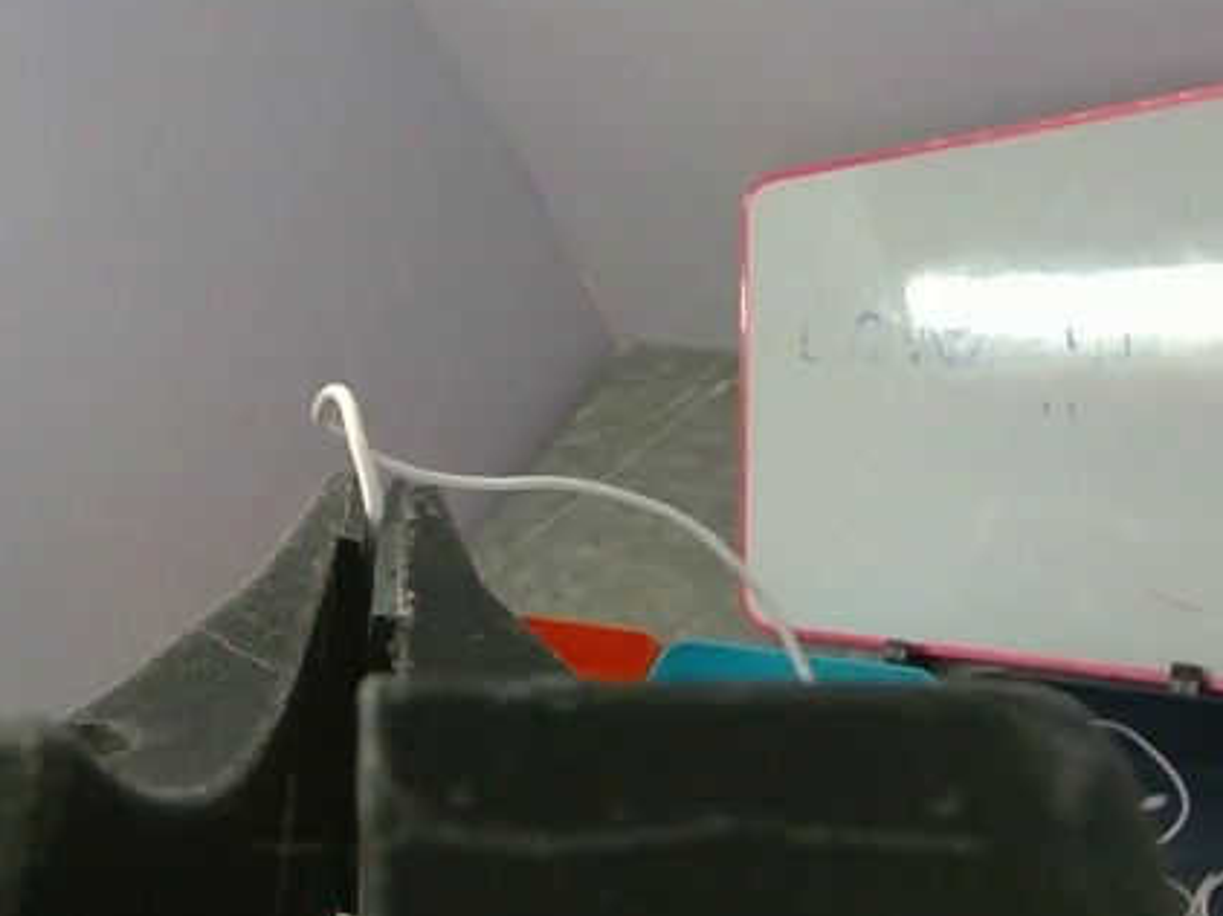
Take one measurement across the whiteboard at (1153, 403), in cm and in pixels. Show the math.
Actual span: about 28.7 cm
Edges: (1133, 104), (1172, 665)
Span in pixels = sqrt((1172 - 1133)^2 + (665 - 104)^2) = 562 px
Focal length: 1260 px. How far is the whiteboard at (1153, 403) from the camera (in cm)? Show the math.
Distance from the camera = focal length * actual span / span in pixels = 1260 * 28.7 / 562 = 64.3 cm
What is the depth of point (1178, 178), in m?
0.637
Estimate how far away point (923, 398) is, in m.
0.734
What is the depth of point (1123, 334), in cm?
65.2
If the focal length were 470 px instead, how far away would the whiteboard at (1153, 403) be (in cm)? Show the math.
Distance from the camera = focal length * actual span / span in pixels = 470 * 28.7 / 562 = 24.0 cm
